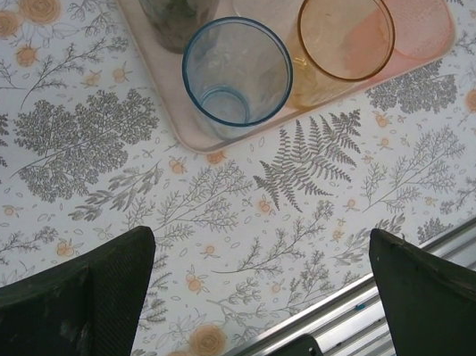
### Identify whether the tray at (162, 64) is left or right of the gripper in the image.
left

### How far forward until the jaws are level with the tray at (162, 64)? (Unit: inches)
10.7 in

